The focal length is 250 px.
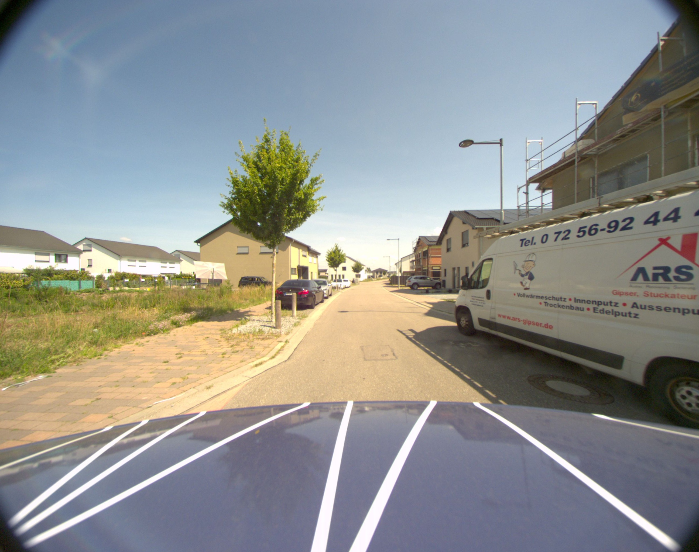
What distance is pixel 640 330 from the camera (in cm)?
267

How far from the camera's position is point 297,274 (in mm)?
32388

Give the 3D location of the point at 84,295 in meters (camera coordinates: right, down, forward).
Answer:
(-27.46, 1.66, 25.28)

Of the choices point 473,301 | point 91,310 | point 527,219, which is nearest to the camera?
point 473,301

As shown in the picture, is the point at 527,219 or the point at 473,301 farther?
the point at 527,219

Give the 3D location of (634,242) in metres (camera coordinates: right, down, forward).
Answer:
(3.24, -0.41, 2.80)

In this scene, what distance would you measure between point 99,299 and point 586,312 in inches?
1352

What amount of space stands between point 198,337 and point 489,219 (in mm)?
21382

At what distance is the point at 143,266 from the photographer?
49.4 meters

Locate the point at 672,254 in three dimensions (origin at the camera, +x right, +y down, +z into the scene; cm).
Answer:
(324, -25, 248)

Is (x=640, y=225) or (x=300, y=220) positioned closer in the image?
(x=640, y=225)

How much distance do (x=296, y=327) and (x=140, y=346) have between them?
3971mm

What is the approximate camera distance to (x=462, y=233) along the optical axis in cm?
2197

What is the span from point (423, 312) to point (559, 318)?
7784mm

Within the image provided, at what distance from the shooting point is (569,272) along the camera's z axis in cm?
353

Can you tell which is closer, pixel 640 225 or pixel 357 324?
pixel 640 225

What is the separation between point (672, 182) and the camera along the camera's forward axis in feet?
21.3

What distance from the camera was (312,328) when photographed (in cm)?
836

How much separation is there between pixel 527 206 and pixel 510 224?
7423 mm

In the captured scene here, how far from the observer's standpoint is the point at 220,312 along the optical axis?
422 inches

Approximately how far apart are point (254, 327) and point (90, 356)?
3.70m

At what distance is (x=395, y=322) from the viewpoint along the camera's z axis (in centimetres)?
907

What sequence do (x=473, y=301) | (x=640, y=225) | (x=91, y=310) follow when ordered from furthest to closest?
(x=91, y=310), (x=473, y=301), (x=640, y=225)
